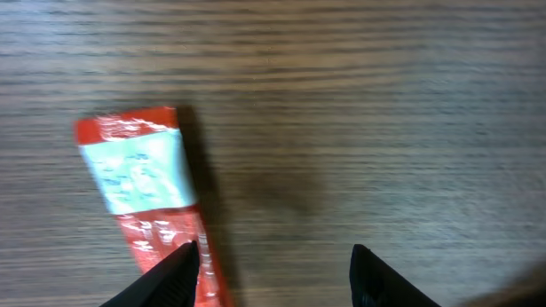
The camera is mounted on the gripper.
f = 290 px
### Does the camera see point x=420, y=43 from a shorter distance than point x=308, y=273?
Yes.

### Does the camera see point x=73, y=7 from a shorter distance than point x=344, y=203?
Yes.

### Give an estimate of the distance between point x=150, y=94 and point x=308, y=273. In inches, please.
3.6 in.

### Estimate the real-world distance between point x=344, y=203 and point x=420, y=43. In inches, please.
2.4 in.

